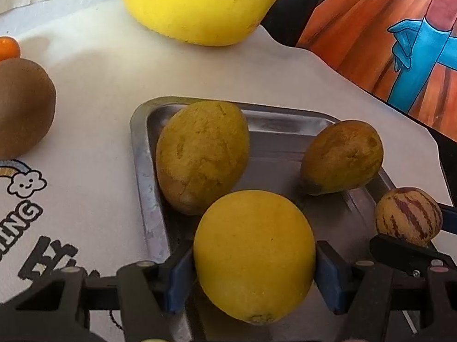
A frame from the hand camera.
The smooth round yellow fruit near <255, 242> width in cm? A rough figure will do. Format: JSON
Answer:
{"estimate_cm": 5}
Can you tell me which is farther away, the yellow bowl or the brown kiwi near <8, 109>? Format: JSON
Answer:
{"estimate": "yellow bowl"}
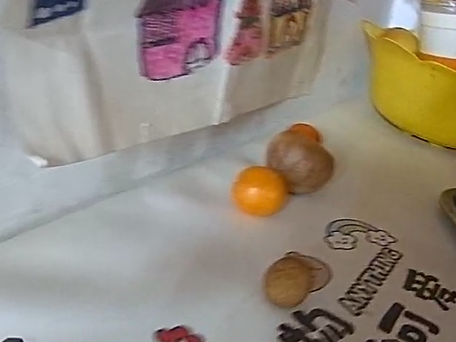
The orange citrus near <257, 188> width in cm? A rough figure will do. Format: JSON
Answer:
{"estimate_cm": 4}
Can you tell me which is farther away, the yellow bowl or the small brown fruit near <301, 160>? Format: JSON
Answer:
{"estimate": "yellow bowl"}
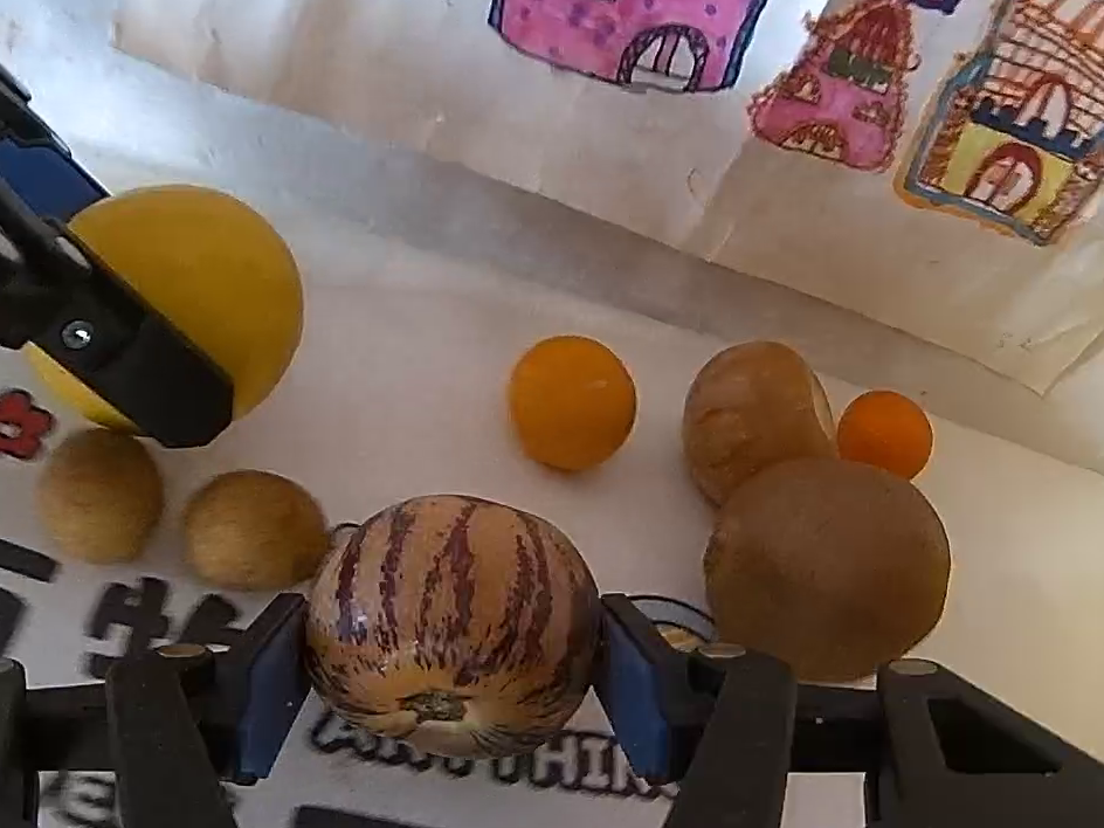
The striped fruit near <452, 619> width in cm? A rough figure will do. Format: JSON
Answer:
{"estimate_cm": 4}
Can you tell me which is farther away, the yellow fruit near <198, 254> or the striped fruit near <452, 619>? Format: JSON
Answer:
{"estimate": "yellow fruit"}
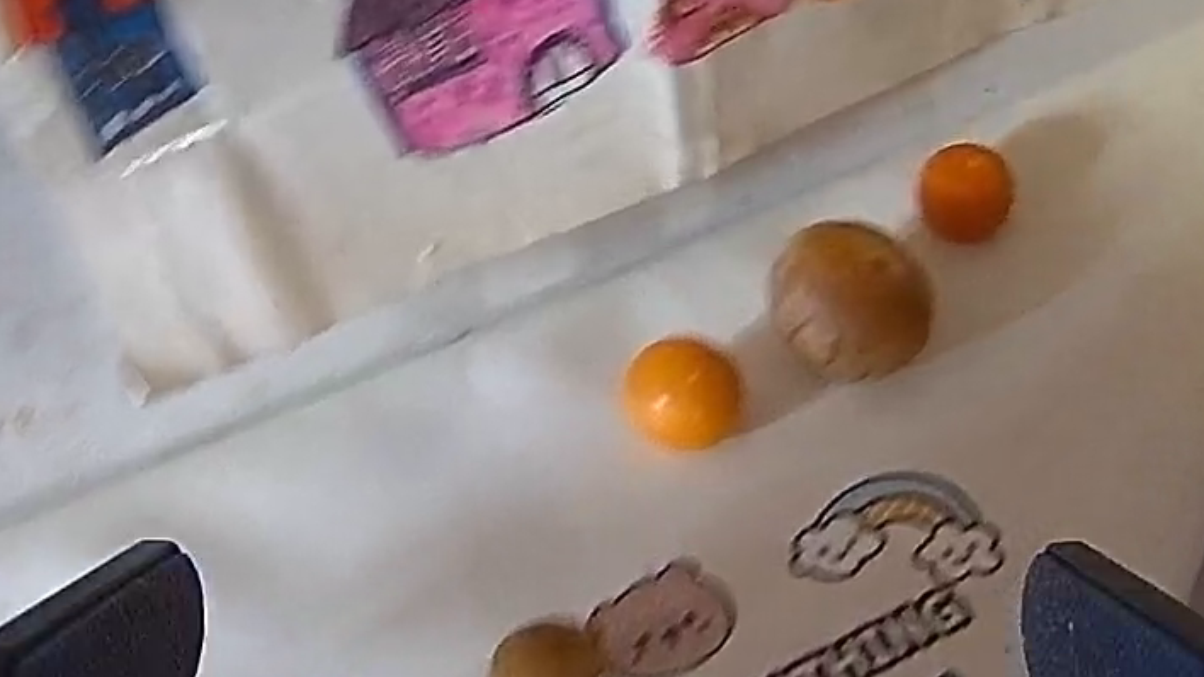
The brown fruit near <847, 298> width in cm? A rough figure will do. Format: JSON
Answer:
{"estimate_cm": 5}
